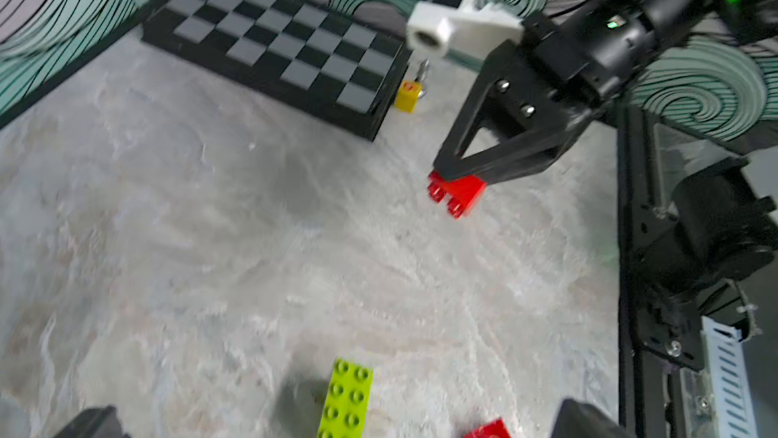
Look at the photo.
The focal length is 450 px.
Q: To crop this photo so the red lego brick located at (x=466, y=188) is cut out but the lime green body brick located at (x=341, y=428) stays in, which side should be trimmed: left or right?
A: Right.
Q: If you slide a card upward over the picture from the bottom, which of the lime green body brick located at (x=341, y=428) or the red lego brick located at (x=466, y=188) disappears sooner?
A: The lime green body brick.
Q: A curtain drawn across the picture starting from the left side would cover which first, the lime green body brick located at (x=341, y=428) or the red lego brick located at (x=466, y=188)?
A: The lime green body brick.
